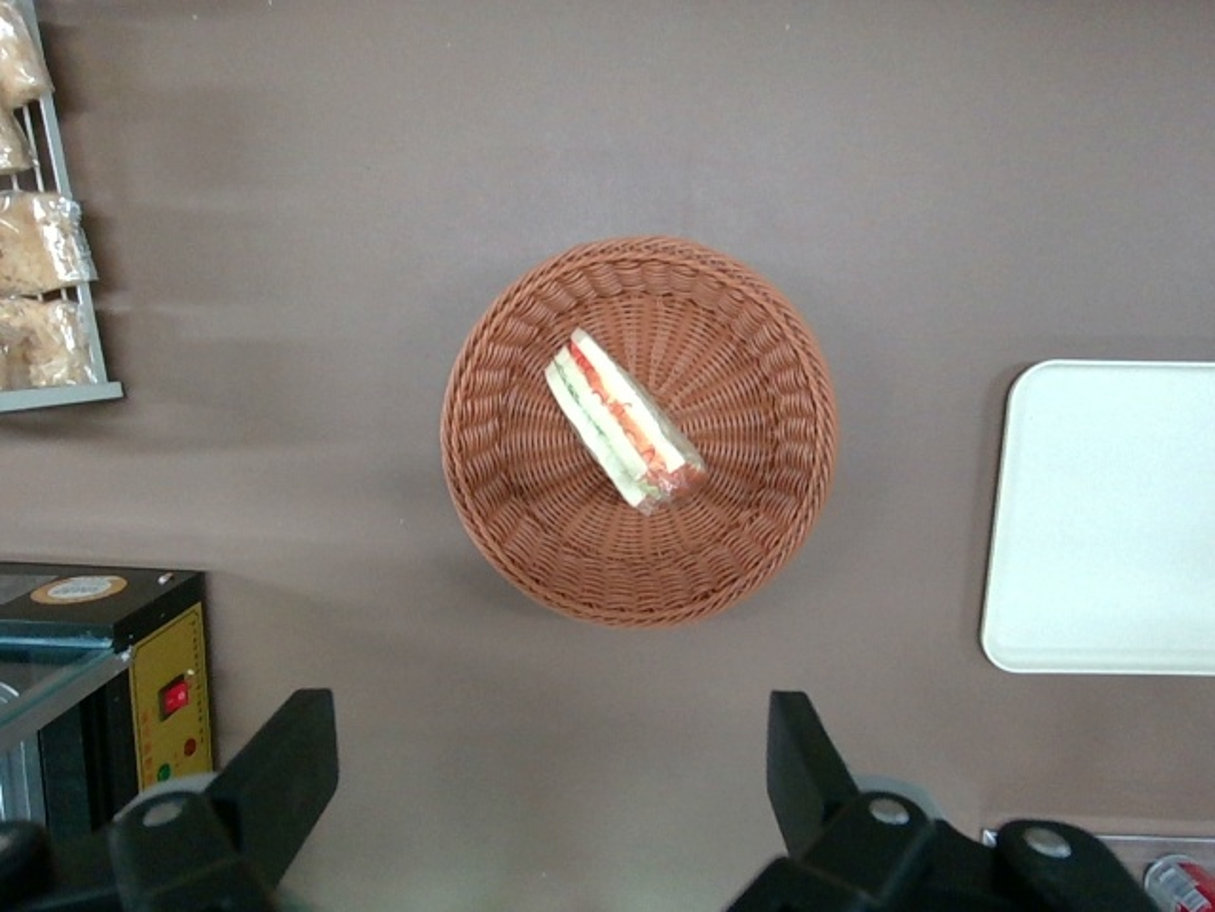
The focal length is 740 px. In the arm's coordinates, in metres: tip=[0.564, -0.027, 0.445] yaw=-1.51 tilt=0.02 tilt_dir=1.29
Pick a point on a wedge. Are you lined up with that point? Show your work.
Wedge: at (623, 420)
Going straight down, the gripper lands at: (602, 465)
Gap right in the picture ≈ 0.015 m
Gap up in the picture ≈ 0.028 m
Picture right, in the arm's axes = (cos(yaw), sin(yaw)) = (cos(-1.51), sin(-1.51)) = (0.061, -0.998)
Picture up, in the arm's axes = (-sin(yaw), cos(yaw)) = (0.998, 0.061)
Move = gap right × picture right + gap up × picture up = 0.015 × (0.061, -0.998) + 0.028 × (0.998, 0.061) = (0.029, -0.013) m
Goal = tip + move = (0.564, -0.027) + (0.029, -0.013) = (0.593, -0.040) m
Distance to move = √(0.029² + (-0.013)²) = 0.032 m
Lined up (within 0.02 m)? 0.032 ≥ 0.02, so no
